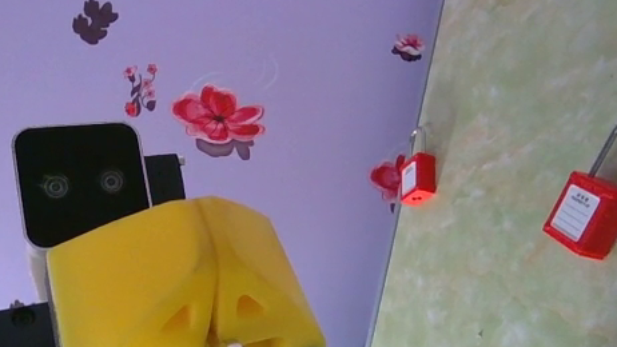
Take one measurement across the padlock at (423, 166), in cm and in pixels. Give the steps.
True span ≈ 3.5 cm
Edges: (402, 166), (436, 166)
Span in pixels = 436 − 402 = 34 px
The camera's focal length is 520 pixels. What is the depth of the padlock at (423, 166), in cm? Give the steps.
Distance from the camera = focal length × true span / span in pixels = 520 × 3.5 / 34 = 53.5 cm
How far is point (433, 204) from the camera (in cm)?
53.6
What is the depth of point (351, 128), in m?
0.69
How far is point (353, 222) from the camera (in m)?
0.70
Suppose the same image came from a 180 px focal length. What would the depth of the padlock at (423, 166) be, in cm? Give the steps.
Distance from the camera = focal length × true span / span in pixels = 180 × 3.5 / 34 = 18.5 cm
